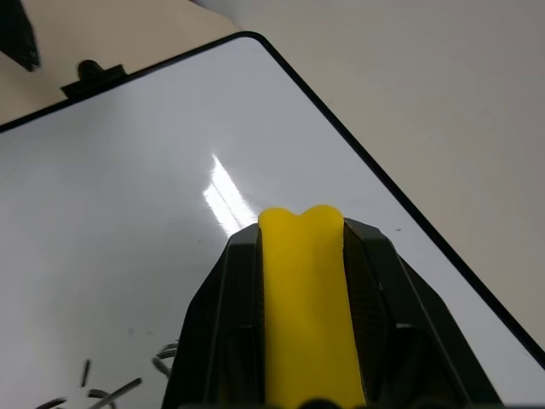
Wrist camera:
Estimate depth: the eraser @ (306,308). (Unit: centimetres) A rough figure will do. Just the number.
8
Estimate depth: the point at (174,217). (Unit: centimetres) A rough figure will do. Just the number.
14
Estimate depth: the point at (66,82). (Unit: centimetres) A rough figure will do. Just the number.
17
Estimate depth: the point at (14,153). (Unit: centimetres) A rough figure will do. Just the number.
15
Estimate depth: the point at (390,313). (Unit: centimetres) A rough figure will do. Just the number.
6
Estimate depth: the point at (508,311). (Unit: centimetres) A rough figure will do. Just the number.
12
